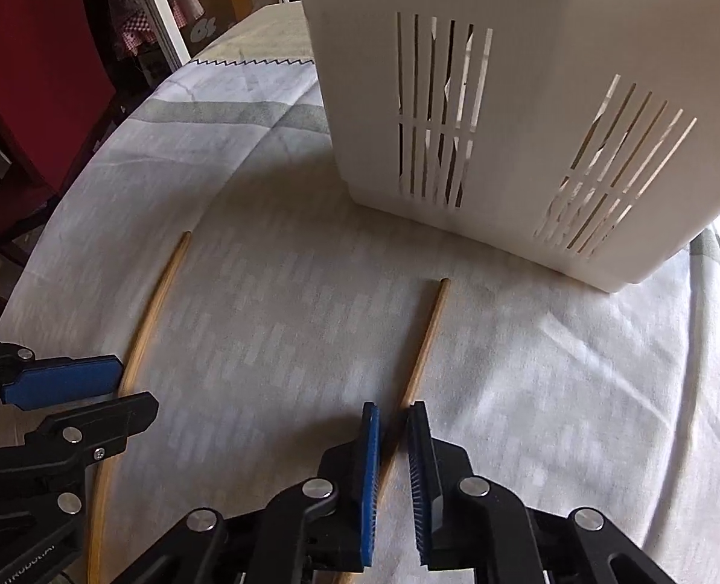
d_depth(point x=275, y=206, point x=441, y=524):
10.3 cm
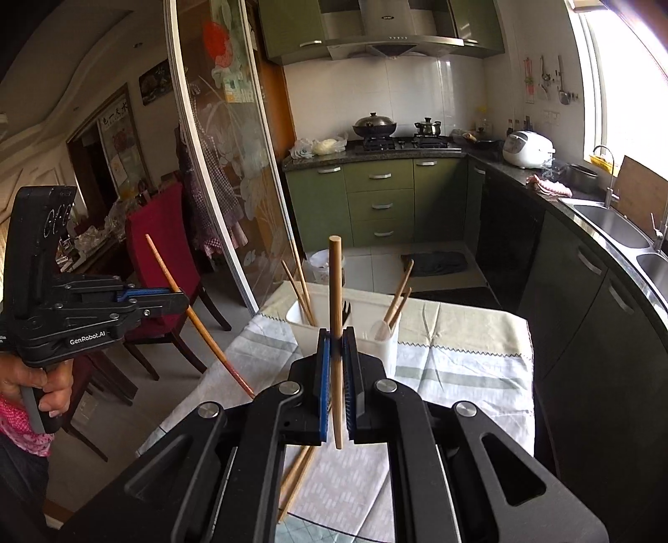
d_depth(point x=289, y=261, point x=442, y=161):
33.0 cm
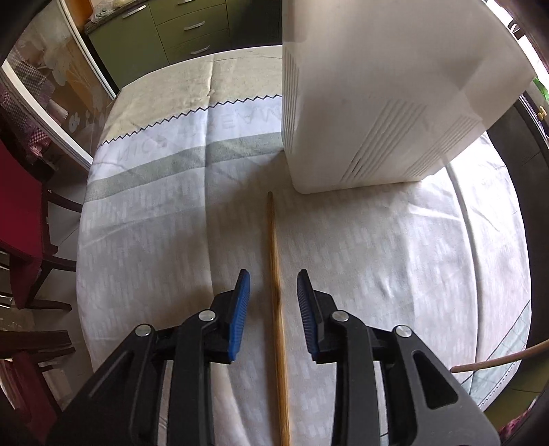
d_depth(point x=231, y=198, point x=368, y=163):
4.0 cm
